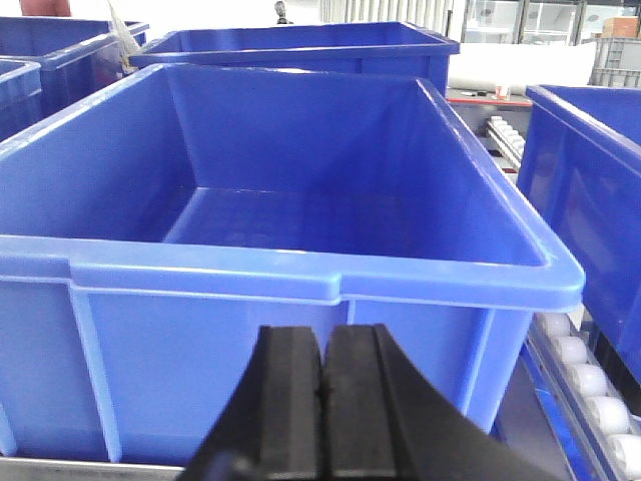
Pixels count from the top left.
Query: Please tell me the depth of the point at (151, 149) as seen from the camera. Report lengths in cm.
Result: Estimated at 59.2 cm.
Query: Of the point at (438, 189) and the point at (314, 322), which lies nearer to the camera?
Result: Looks like the point at (314, 322).
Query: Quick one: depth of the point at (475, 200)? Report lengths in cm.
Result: Looks like 35.7 cm.
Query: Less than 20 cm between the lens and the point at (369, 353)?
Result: Yes
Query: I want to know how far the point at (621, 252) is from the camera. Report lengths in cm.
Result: Estimated at 43.7 cm.
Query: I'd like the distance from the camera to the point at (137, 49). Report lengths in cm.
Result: 77.3 cm or so.
